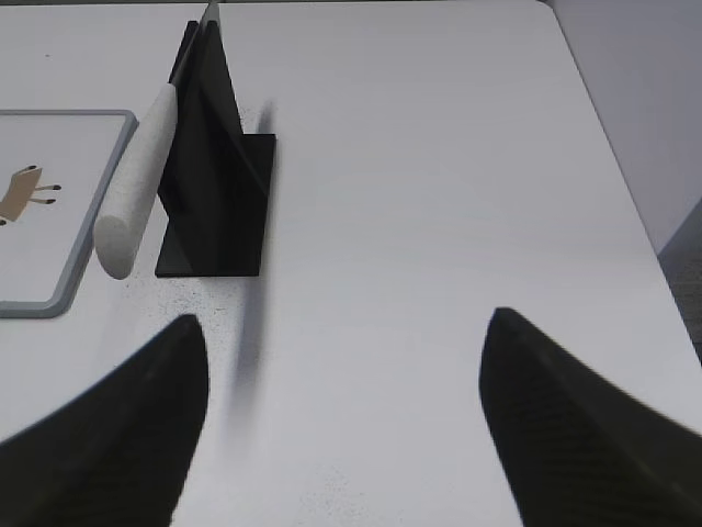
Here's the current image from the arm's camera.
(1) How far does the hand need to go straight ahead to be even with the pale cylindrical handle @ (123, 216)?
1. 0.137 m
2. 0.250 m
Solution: 1
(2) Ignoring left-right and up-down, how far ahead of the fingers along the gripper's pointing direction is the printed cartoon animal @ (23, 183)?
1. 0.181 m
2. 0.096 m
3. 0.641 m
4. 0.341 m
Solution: 4
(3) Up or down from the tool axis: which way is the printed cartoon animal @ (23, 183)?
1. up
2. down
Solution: 2
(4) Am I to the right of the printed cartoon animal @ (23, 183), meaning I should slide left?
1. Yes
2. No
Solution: 1
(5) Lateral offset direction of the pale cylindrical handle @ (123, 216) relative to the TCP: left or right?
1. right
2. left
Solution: 2
